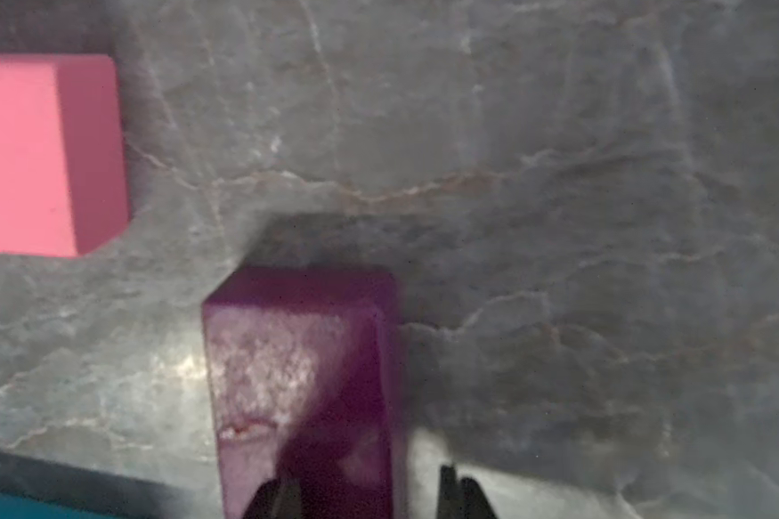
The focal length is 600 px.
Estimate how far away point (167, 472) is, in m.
0.118
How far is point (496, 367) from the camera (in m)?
0.100
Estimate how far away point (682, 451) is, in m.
0.097
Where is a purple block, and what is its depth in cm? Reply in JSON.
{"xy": [300, 332], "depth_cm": 8.8}
